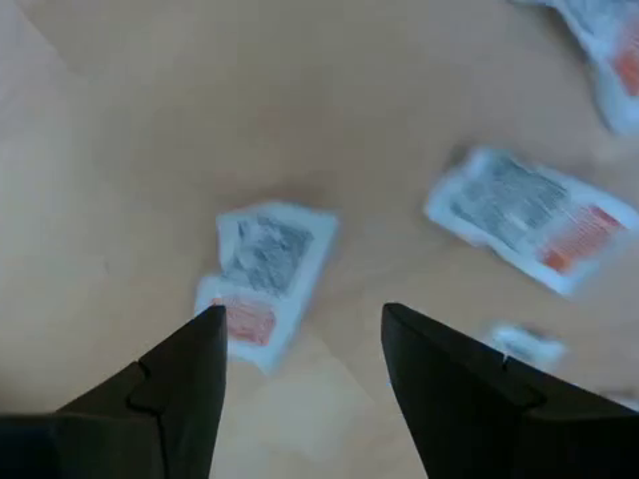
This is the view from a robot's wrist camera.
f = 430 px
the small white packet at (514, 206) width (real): 2.9 cm.
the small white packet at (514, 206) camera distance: 11.8 cm.
